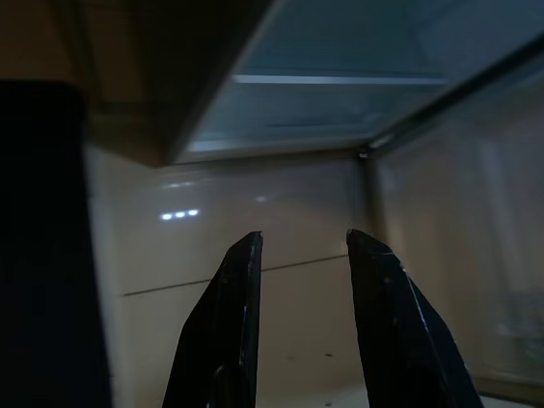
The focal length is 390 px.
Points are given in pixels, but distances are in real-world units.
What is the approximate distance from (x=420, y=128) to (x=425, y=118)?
30 millimetres

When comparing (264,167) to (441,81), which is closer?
(441,81)

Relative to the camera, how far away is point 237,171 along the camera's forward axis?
0.858 meters

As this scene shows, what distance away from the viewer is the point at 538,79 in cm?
56.6

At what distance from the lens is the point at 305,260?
2.848 feet

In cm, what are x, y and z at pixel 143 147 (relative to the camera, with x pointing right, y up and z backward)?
(-26.1, 11.6, -80.2)

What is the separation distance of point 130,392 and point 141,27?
662 mm

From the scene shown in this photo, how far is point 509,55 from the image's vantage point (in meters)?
0.579

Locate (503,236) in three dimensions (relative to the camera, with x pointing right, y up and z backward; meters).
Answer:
(0.384, -0.054, -0.632)

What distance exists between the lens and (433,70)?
0.603m

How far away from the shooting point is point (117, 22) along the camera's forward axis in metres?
0.841

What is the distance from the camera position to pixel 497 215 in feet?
2.108

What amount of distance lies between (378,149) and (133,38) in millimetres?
595

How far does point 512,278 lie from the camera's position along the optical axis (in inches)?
24.51

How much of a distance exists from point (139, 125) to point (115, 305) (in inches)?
14.18

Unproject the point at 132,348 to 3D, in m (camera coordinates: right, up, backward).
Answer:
(-0.240, -0.250, -0.678)

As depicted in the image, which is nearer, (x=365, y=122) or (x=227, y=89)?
(x=227, y=89)

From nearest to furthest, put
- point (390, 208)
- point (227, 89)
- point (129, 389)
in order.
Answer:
point (227, 89), point (129, 389), point (390, 208)

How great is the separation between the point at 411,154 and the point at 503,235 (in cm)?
27.0

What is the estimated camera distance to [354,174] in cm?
97.8

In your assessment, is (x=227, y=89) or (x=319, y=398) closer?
(x=227, y=89)

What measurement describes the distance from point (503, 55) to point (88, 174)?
2.394 ft

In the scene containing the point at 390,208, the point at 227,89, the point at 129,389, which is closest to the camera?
the point at 227,89
